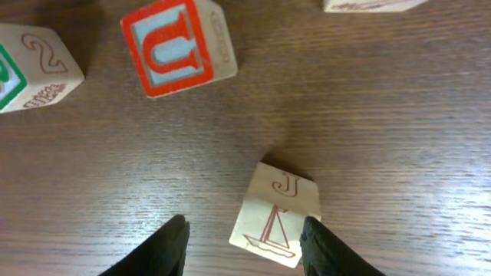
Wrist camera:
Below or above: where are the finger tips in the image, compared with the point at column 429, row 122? below
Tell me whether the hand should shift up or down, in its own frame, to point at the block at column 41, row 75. up
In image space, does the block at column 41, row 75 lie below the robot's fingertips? no
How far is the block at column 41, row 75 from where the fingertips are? 11.6 cm
